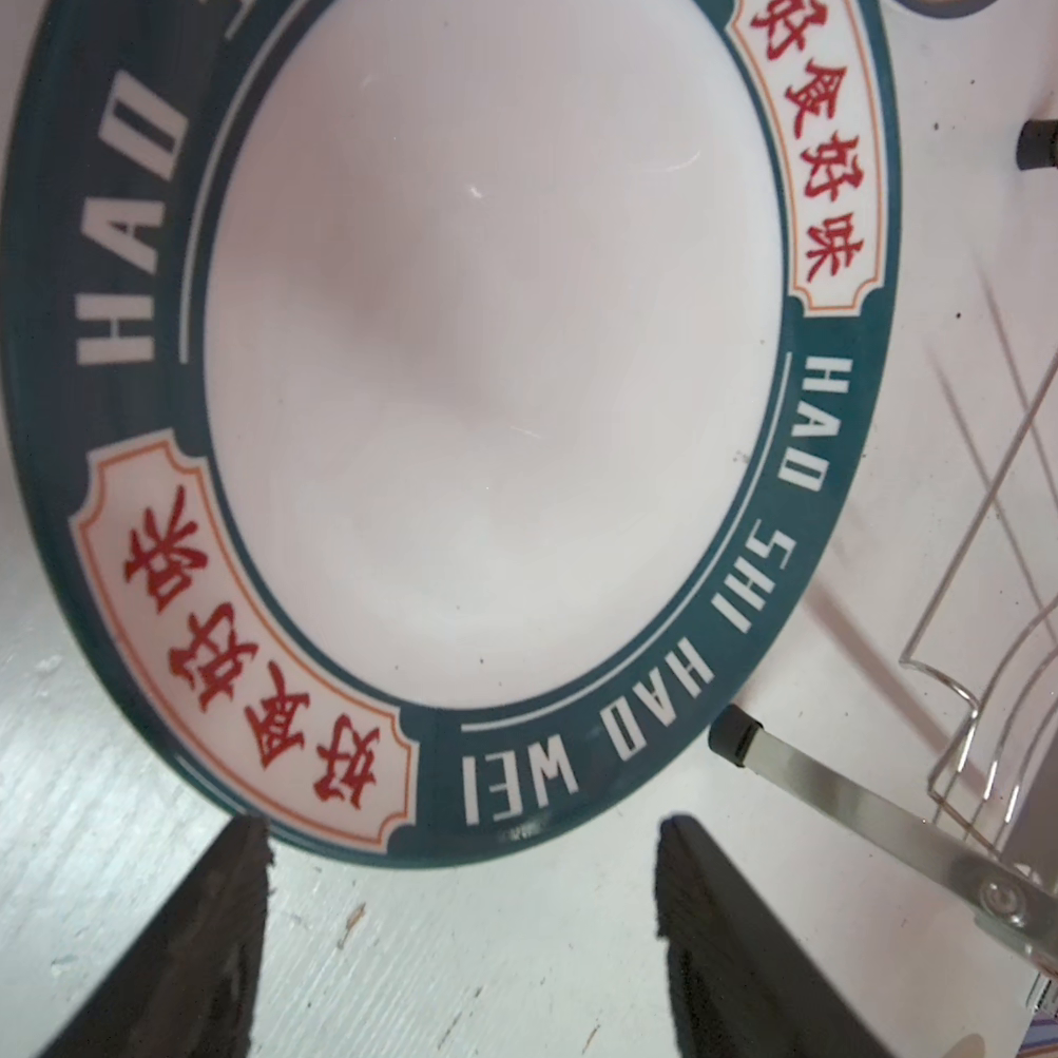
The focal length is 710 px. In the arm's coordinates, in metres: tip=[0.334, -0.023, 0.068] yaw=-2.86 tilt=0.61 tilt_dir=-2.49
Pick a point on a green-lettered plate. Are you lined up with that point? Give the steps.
Green-lettered plate: pixel (494, 363)
Going straight down, the gripper lands at: (322, 702)
Offset right in the picture ≈ 0.043 m
Offset up in the picture ≈ 0.055 m
Picture right, in the arm's axes = (cos(yaw), sin(yaw)) = (cos(-2.86), sin(-2.86)) = (-0.961, -0.278)
Picture up, in the arm's axes = (-sin(yaw), cos(yaw)) = (0.278, -0.961)
Move = offset right × picture right + offset up × picture up = 0.043 × (-0.961, -0.278) + 0.055 × (0.278, -0.961) = (-0.026, -0.065) m
New position = tip + move = (0.334, -0.023) + (-0.026, -0.065) = (0.308, -0.088) m
Distance to move = √((-0.026)² + (-0.065)²) = 0.070 m
Lined up (within 0.02 m)? 0.070 ≥ 0.02, so no
